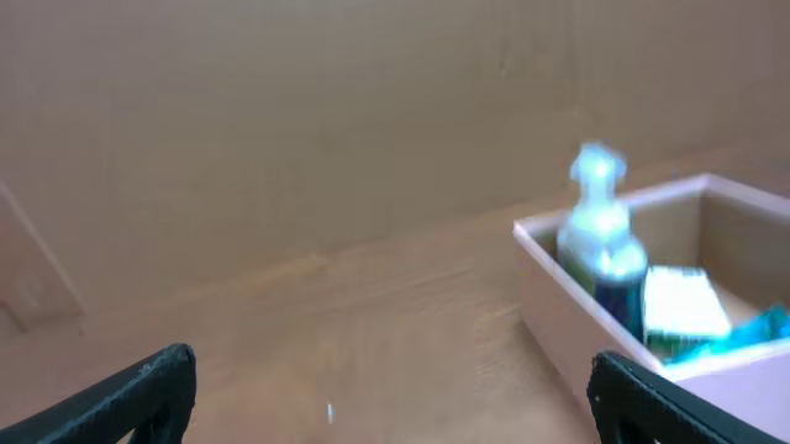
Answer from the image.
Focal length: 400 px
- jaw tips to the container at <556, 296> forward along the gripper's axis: 6.8in
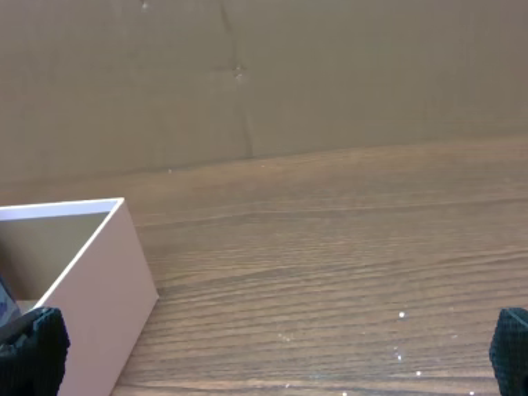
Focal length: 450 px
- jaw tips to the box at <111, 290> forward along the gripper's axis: 7.4in
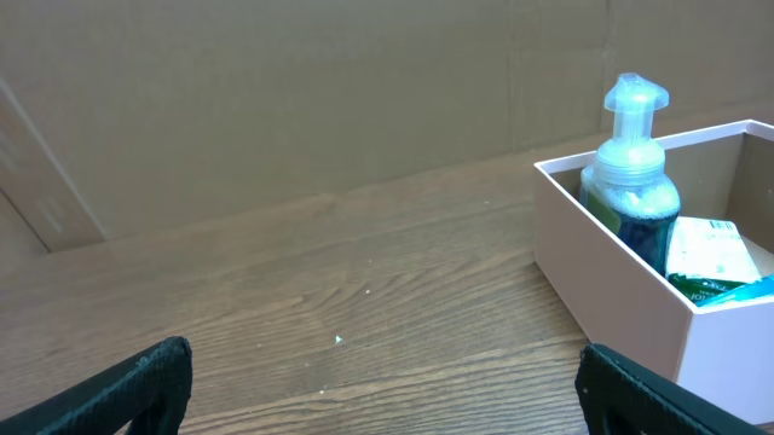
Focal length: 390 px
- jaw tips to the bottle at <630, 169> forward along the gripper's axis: 7.0in
